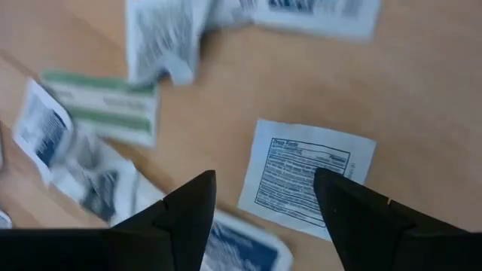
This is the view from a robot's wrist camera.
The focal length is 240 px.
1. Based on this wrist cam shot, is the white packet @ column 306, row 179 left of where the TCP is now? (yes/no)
No.
